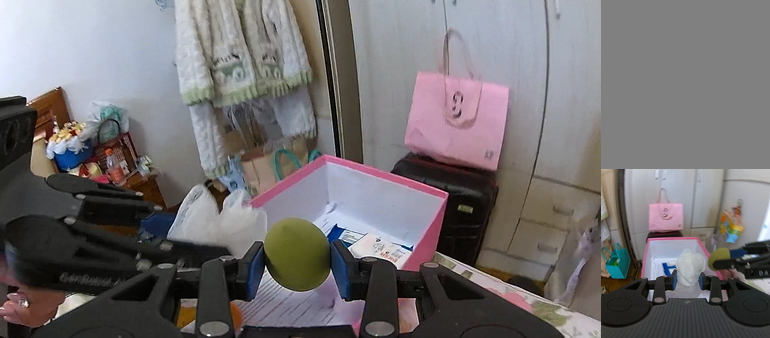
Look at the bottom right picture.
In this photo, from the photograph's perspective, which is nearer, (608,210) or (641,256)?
(608,210)

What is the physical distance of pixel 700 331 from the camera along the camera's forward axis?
0.115 feet

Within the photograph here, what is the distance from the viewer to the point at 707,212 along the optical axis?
1.041 metres

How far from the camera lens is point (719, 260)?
0.160 metres

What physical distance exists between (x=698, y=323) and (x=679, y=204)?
3.035 feet

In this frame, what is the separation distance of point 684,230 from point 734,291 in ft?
3.528

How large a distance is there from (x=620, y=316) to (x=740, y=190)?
1055 millimetres

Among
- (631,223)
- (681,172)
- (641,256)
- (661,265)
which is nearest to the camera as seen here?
(661,265)

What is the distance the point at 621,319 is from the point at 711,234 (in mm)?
1310

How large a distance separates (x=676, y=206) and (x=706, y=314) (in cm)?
90.7

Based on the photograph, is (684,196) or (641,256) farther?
(641,256)

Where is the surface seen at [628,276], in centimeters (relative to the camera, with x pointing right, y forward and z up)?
(-70.4, 102.7, -29.4)

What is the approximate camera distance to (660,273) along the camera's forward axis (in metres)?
0.361

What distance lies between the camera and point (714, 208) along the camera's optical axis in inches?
40.35

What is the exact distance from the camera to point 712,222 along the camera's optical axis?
1.151m

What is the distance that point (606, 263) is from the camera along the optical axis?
2.477 feet

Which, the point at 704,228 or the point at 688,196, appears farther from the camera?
the point at 704,228

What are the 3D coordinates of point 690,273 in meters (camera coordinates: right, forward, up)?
(0.007, 0.140, -0.029)

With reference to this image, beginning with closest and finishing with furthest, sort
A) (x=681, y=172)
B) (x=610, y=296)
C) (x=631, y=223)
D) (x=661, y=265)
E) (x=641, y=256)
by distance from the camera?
(x=610, y=296) → (x=661, y=265) → (x=681, y=172) → (x=631, y=223) → (x=641, y=256)

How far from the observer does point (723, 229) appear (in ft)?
2.955

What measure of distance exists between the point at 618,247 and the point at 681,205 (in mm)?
794

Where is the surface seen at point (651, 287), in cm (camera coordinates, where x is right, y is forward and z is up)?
(-3.5, 9.3, -3.6)

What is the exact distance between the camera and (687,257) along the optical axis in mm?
153
